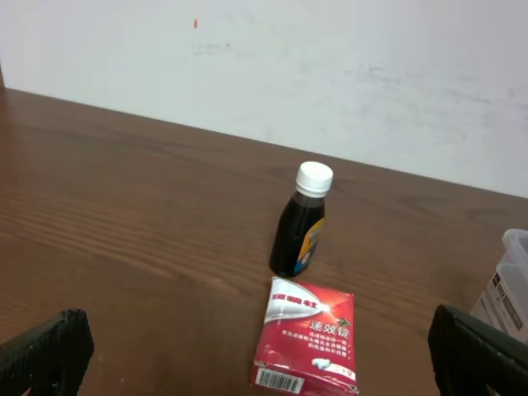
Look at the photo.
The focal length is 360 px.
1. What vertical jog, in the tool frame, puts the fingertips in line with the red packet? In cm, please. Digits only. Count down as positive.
+12.8
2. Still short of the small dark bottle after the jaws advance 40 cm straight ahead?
no
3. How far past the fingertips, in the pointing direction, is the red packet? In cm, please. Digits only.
9.6
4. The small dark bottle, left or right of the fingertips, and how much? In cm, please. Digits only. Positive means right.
+4.4
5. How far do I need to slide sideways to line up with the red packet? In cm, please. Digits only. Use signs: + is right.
+3.6
